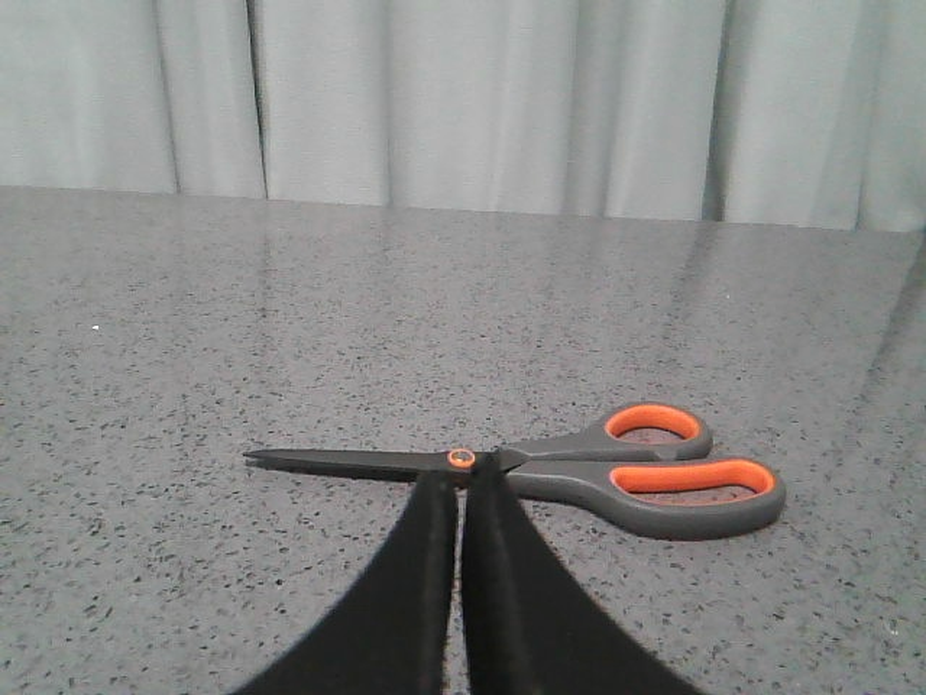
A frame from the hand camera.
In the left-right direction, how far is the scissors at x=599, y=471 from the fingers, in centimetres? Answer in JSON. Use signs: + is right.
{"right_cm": 5.3}
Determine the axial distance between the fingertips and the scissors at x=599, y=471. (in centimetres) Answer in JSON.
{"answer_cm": 13.3}
